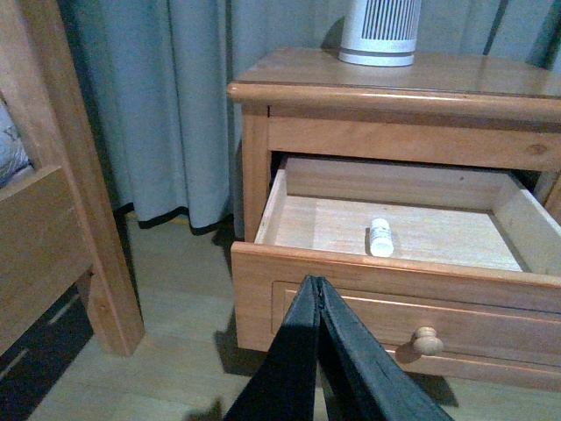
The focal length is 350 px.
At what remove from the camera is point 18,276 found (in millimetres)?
396

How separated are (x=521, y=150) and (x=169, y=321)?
67.8cm

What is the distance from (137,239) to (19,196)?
59.8 centimetres

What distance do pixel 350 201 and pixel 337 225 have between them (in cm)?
7.6

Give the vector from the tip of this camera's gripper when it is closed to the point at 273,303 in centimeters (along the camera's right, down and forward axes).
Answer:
(-1.5, 6.4, 23.7)

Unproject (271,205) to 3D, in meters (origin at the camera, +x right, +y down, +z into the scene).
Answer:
(-0.011, -0.012, 0.436)

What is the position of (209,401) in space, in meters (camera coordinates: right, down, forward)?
(-0.118, 0.312, 0.584)

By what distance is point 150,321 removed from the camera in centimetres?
72.5

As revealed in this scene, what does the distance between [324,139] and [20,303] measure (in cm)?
41.7

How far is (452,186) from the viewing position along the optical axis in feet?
1.76

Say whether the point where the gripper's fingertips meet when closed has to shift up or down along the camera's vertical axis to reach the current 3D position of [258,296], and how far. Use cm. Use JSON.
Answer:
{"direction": "down", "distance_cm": 5.6}

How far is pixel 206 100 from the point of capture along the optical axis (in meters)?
0.79

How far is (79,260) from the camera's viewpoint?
49.6cm

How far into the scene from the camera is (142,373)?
626mm

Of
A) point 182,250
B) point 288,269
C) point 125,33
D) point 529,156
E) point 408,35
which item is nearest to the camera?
point 288,269

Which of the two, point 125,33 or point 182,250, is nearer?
point 125,33

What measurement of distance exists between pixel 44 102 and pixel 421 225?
0.52m

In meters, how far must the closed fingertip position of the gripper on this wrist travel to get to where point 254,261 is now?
0.21

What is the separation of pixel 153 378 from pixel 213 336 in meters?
0.13

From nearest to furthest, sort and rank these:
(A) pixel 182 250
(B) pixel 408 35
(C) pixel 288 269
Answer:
(C) pixel 288 269, (B) pixel 408 35, (A) pixel 182 250

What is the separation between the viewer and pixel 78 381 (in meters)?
0.61

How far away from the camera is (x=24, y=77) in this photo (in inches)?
15.01

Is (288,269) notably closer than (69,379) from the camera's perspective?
Yes

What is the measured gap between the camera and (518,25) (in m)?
0.66

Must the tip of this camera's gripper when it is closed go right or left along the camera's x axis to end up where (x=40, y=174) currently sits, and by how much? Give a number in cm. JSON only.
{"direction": "left", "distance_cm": 29.9}

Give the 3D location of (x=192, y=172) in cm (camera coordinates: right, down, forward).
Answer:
(-22.0, -10.8, 87.6)

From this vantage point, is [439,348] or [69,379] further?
[69,379]
